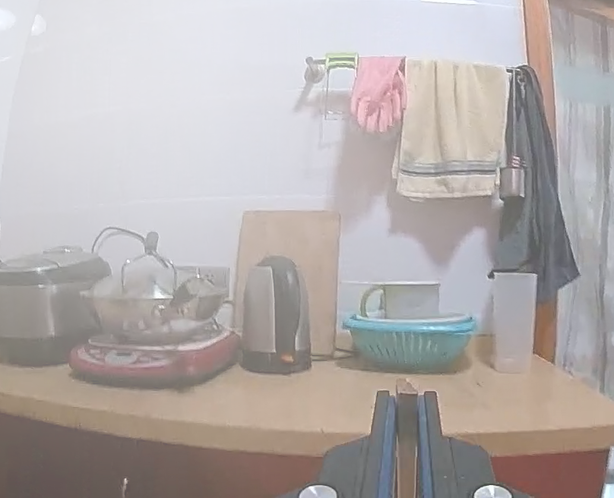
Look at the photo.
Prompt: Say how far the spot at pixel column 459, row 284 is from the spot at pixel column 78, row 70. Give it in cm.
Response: 134.5

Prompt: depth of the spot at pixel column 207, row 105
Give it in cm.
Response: 124.1

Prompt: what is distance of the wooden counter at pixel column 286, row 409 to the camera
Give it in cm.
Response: 67.9

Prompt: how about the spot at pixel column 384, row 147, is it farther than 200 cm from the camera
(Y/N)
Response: N

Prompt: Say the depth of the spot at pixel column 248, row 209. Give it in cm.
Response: 120.6

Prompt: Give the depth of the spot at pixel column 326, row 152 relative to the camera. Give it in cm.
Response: 118.3

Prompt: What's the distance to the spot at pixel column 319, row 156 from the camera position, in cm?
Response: 118.5

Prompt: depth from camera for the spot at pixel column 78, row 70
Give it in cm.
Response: 132.8

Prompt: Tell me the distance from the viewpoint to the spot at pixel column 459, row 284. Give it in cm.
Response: 111.5

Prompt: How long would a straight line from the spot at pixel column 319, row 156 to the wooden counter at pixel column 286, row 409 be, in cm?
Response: 69.7

